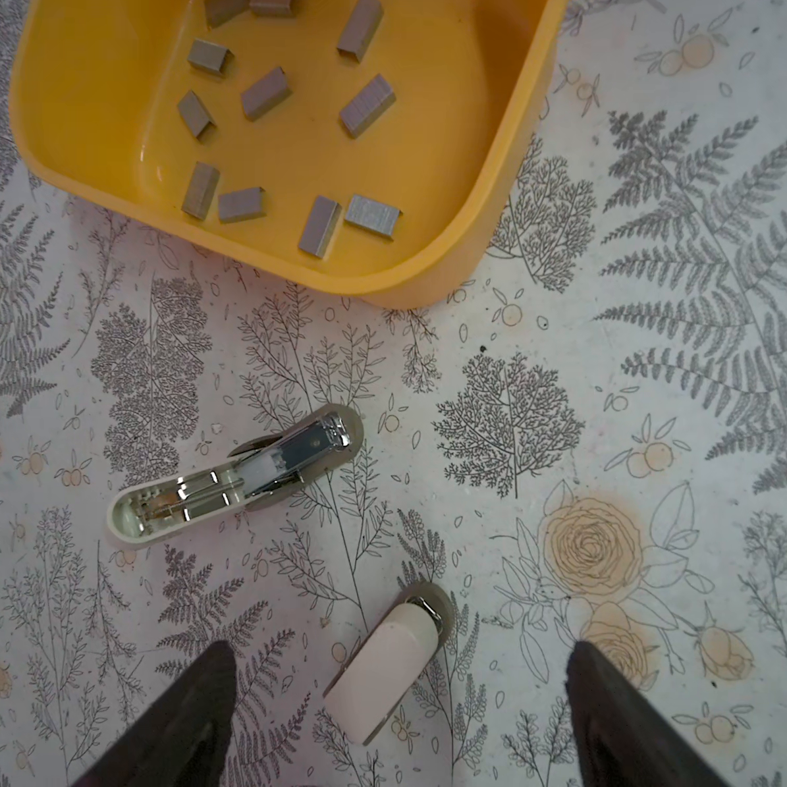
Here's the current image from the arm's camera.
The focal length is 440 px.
Q1. What is the lateral distance, with direction, from the gripper tips to the yellow tray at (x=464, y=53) (centimeters)? A rough figure will do.
A1. right by 3

Q2. camera image wise should i go up or down to be aiming at the yellow tray
A2. up

Q3. Please report the distance between the lens and the yellow tray. Give it in centimeters. A rough figure will do. Number only.
A3. 21

